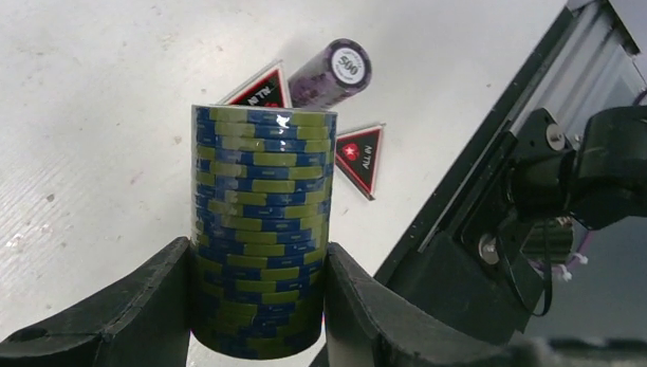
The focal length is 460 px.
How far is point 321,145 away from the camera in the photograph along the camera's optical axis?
119 mm

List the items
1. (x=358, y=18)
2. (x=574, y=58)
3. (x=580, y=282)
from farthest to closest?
(x=574, y=58)
(x=580, y=282)
(x=358, y=18)

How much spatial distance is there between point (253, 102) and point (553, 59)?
39.4 centimetres

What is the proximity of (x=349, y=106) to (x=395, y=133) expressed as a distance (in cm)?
5.3

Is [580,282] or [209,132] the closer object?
[209,132]

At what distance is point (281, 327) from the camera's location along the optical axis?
0.118 m

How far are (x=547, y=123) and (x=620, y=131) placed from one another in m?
0.157

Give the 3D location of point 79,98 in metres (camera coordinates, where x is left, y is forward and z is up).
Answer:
(0.165, 0.295, 0.058)

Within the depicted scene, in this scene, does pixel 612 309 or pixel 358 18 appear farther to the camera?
pixel 612 309

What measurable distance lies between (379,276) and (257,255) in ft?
0.988

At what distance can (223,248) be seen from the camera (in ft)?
0.374

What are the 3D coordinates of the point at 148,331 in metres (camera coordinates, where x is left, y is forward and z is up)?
(0.036, 0.088, -0.030)

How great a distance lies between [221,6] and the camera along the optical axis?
1.175 feet

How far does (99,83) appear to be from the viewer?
0.303m

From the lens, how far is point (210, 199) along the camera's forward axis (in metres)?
0.114

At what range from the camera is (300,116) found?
0.113 meters

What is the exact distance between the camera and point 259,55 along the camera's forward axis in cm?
36.9

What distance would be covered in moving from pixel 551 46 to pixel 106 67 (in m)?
0.498

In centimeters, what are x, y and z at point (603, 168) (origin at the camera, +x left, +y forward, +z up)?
(-21.4, 37.5, 1.1)

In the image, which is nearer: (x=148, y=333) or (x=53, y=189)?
(x=148, y=333)

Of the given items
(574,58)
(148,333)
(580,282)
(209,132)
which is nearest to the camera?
(148,333)

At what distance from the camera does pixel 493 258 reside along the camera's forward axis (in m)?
0.464

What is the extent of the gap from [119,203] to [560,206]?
1.245 feet
